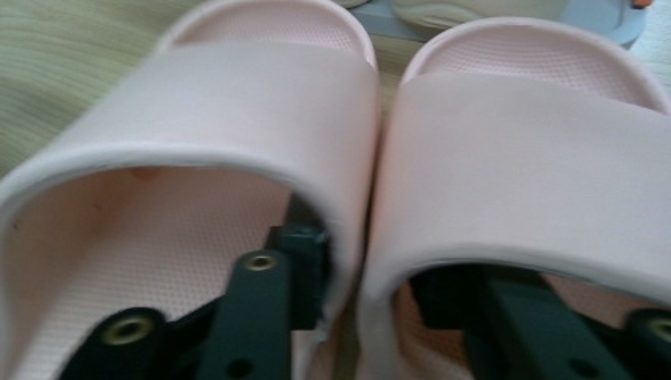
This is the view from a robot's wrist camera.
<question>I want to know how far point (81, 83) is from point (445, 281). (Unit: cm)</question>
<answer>25cm</answer>
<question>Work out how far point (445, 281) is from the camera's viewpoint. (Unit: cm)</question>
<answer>7cm</answer>
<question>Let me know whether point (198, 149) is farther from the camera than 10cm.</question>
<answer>no</answer>
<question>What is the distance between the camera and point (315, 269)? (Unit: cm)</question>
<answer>7cm</answer>
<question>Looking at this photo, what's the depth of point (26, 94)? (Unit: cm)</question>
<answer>22cm</answer>
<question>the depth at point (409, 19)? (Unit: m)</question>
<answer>0.17m</answer>
